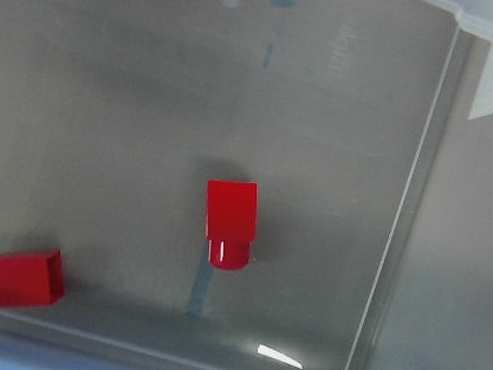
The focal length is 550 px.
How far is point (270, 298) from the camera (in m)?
0.38
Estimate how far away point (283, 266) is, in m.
0.38
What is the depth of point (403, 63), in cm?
37.4
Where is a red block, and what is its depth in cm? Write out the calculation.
Position in the image: (10, 280)
Edge pixels: (8, 255), (12, 307)
Size in the image = sqrt((12 - 8)^2 + (307 - 255)^2) = 52 px
Actual size: about 3.2 cm
Depth = focal length * actual size / size in the image = 550 * 3.2 / 52 = 33.8 cm
